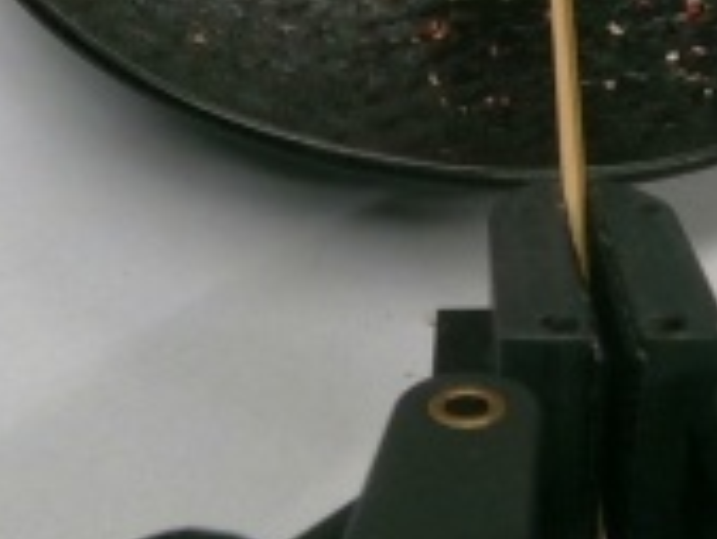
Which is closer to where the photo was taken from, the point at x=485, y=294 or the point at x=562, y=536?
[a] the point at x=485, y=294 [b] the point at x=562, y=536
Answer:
[b]
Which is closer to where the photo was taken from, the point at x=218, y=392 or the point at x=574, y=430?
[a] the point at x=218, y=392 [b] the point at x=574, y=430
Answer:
[b]
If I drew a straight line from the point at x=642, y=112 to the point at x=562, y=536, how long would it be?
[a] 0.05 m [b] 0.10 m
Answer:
[b]
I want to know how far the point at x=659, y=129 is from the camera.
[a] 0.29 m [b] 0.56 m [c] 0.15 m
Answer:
[c]
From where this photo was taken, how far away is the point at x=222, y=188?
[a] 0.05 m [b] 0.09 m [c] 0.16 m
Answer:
[c]
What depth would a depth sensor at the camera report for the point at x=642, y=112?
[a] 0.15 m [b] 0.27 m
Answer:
[a]
